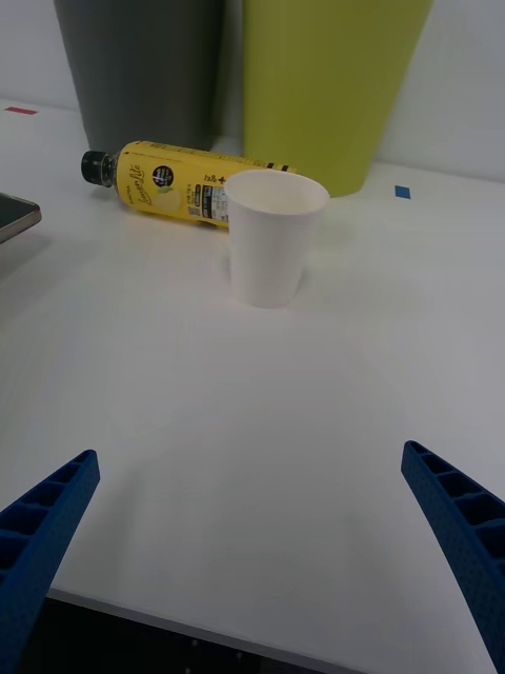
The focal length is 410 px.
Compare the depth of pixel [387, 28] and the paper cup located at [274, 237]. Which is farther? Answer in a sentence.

Pixel [387, 28], it's more distant.

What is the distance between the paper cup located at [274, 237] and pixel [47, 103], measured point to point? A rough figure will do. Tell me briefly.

Straight line: 59 cm.

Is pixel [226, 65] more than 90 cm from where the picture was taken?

No.

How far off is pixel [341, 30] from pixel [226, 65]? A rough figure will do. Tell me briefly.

Approximately 23 cm.

